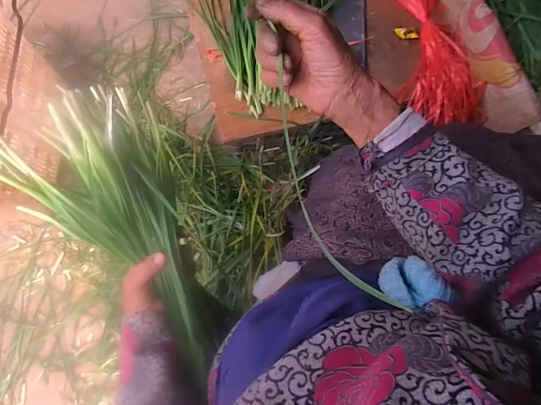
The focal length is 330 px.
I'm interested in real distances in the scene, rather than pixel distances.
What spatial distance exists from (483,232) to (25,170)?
0.48 m

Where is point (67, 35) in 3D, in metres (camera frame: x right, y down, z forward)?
(-0.644, -0.530, 1.022)

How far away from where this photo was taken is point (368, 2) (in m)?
0.69

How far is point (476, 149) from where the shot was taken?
0.42m

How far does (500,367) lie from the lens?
21.8cm

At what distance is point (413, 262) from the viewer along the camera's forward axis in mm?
354

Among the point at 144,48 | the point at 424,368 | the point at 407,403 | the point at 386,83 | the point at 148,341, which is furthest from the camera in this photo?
the point at 144,48

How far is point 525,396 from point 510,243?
0.401 feet

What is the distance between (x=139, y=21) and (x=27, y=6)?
364 mm

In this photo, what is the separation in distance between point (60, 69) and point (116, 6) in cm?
26.8

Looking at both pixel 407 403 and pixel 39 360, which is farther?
pixel 39 360

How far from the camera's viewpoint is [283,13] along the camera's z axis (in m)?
0.29

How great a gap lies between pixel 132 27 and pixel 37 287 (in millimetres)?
813

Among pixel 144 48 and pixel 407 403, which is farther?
pixel 144 48

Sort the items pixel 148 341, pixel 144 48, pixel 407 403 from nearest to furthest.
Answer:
pixel 407 403, pixel 148 341, pixel 144 48

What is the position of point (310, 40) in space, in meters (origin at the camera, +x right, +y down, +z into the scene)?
(0.035, -0.142, 0.289)

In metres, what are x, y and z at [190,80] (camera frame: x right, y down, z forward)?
(-0.243, -0.369, 0.985)

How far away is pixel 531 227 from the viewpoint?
29.5 centimetres

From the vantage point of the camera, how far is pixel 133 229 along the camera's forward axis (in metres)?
0.41

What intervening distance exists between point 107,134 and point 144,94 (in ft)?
2.08

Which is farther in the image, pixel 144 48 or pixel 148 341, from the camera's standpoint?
pixel 144 48

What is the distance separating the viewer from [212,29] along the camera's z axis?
66.2cm

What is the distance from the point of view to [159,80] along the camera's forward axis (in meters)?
0.97
